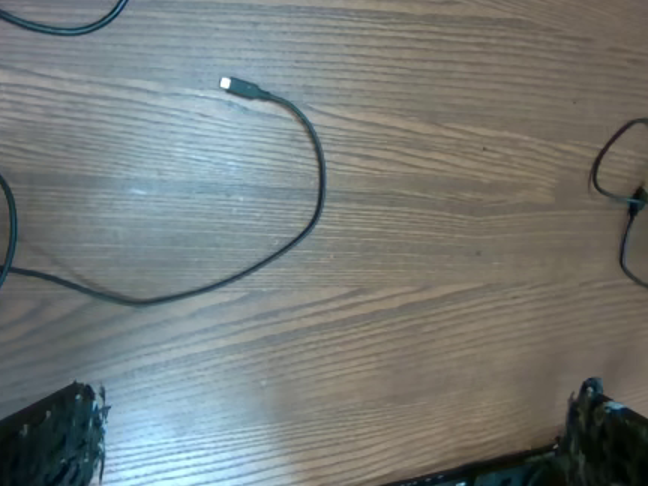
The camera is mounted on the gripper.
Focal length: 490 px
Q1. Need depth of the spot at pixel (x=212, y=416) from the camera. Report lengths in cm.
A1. About 41.8 cm from the camera.

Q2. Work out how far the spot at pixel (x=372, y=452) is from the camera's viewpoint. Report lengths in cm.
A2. I'd estimate 48.6 cm.

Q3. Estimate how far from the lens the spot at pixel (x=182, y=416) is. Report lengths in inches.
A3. Approximately 16.1 in.

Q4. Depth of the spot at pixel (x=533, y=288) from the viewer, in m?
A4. Its depth is about 0.549 m.

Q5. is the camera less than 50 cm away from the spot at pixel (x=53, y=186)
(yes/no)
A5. Yes

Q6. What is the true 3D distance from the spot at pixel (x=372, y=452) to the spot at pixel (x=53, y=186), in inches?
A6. Just about 14.7 in.

